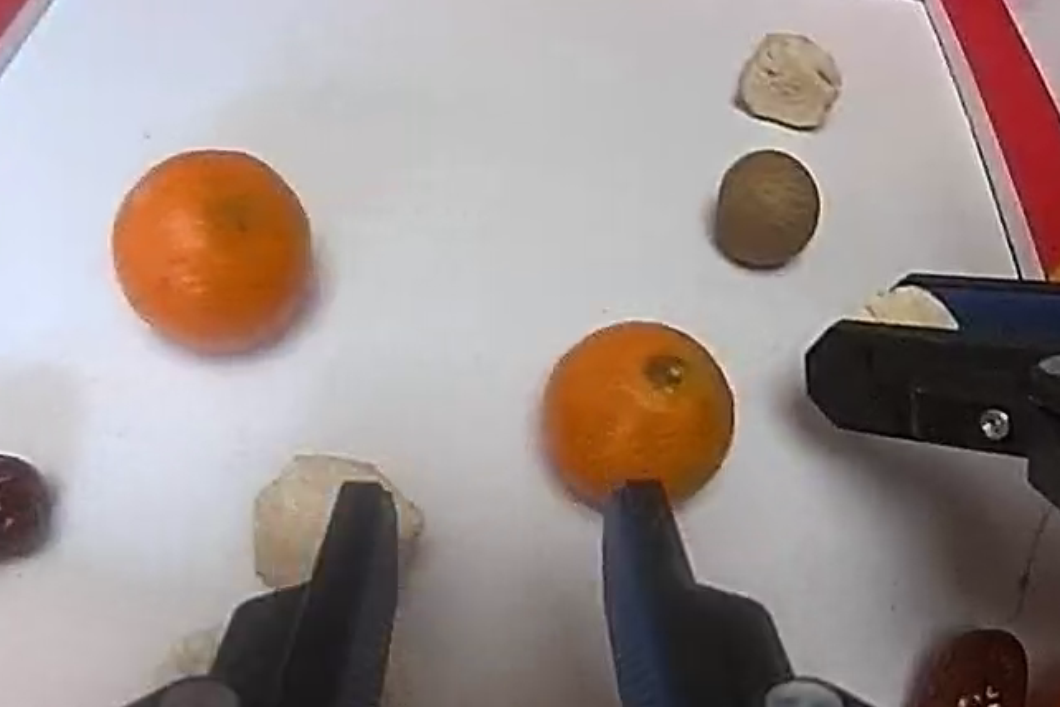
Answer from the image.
(1) If this photo were rotated 180 degrees, which side would the small orange at <212, 233> be on, right or left?
Solution: Right
(2) If the gripper is at the image centre, which way, left or right, must it move in the image to get away from the small orange at <212, 233>?
Solution: Right
